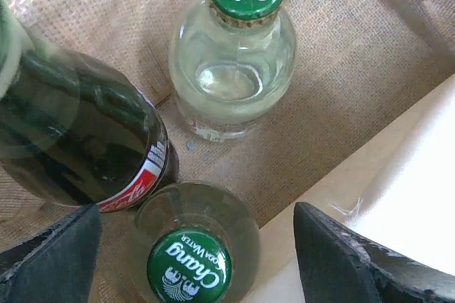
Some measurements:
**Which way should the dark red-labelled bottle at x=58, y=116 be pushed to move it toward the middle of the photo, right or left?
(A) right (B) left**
(A) right

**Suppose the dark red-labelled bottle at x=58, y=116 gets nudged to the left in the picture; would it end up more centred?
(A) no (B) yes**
(A) no

